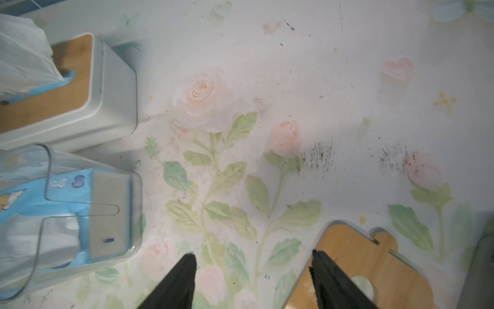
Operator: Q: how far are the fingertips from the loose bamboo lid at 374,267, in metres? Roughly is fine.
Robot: 0.17 m
